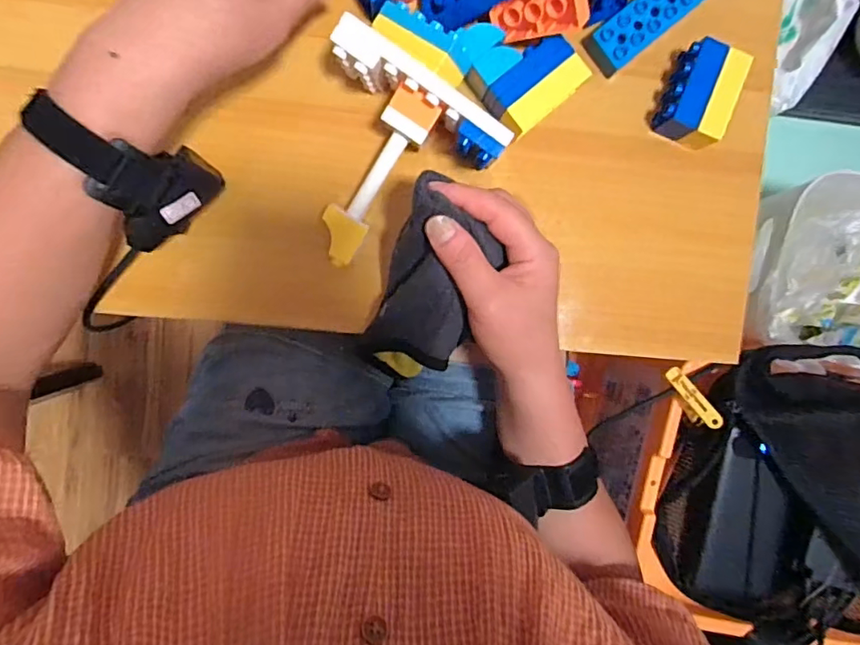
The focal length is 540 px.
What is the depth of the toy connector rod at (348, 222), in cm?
37.5
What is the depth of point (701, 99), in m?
0.382
